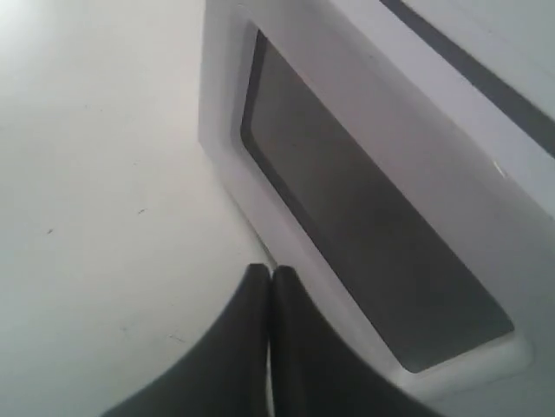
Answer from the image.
Identify the one closer to the camera: pixel 253,30 or pixel 440,92. Pixel 440,92 is nearer the lens.
Identify the one closer to the camera: pixel 190,213 or pixel 30,284. Pixel 30,284 is nearer the lens.
Identify the one closer to the camera: pixel 55,56 or pixel 255,327. Pixel 255,327 is nearer the lens.
